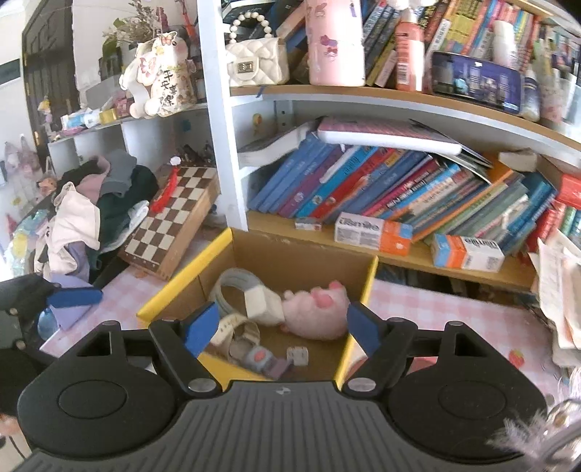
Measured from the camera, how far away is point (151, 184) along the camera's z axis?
0.662 m

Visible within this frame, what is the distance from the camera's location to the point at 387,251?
1.563 feet

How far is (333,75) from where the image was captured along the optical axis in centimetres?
32.7

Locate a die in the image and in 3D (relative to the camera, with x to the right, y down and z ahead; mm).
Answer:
(298, 355), at (21, 146, 329)

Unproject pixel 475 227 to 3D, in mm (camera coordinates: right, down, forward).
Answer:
(372, -28, 424)

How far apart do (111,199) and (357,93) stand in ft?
1.877

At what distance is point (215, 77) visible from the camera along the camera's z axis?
39.7 centimetres

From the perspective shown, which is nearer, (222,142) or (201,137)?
(222,142)

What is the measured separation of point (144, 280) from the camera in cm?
51.0

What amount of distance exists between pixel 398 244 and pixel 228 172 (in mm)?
342

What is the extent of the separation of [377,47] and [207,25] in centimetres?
29.1

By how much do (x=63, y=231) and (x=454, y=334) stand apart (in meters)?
0.617

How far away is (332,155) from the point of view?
1.609 feet

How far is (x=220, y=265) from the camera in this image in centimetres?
42.5

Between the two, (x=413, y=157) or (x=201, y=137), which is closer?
(x=413, y=157)

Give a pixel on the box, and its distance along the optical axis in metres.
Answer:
(182, 287), 0.347 metres

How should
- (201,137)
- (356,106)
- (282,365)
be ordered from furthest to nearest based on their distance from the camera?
(201,137) > (356,106) > (282,365)

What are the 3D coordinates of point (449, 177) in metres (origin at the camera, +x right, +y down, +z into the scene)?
(0.298, -0.115, 0.407)

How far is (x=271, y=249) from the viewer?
41.8cm

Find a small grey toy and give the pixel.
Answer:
(258, 358)

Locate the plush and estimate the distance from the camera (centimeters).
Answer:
(316,312), 33.6 centimeters
